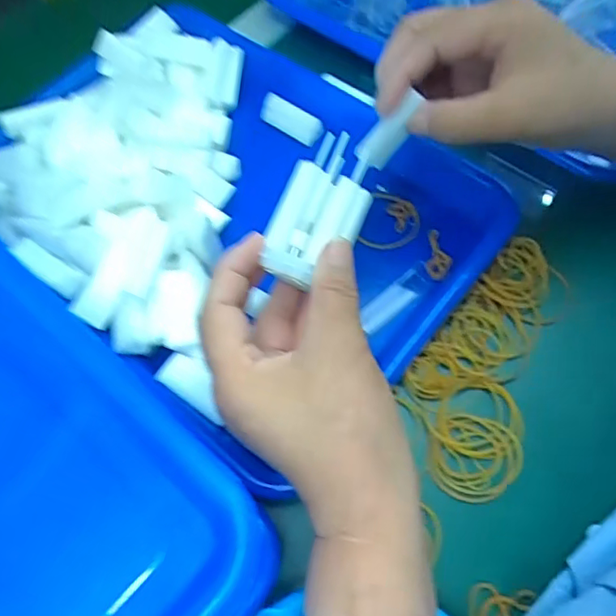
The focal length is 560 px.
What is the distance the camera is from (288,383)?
22.7 centimetres

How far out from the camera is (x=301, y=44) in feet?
1.624

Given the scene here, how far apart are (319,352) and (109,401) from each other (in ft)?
0.409

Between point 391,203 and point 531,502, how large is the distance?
0.206 metres

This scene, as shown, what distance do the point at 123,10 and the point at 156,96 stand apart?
21.0cm

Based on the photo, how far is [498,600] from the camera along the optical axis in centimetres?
27.9

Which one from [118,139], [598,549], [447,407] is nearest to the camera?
[598,549]

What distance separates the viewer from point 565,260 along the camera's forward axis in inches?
14.38

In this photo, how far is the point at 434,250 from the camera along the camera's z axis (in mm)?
360

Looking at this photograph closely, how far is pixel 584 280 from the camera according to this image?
0.358m

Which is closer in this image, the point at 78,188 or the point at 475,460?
the point at 475,460

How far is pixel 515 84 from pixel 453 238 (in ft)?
0.462

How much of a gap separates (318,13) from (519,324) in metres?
0.298

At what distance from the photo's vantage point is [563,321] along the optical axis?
344 mm

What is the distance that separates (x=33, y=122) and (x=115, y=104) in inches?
2.58

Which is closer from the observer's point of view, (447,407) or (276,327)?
(276,327)

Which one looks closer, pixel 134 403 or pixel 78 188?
pixel 134 403

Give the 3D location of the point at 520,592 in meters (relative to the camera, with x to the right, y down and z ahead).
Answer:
(0.107, 0.143, 0.280)

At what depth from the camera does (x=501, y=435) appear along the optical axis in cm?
31.4

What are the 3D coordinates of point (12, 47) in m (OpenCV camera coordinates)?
(-0.317, -0.279, 0.593)

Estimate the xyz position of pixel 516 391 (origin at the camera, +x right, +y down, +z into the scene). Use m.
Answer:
(0.122, 0.049, 0.326)

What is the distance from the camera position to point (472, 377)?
0.328 metres

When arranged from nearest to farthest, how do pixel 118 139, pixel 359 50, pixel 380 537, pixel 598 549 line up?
1. pixel 380 537
2. pixel 598 549
3. pixel 118 139
4. pixel 359 50
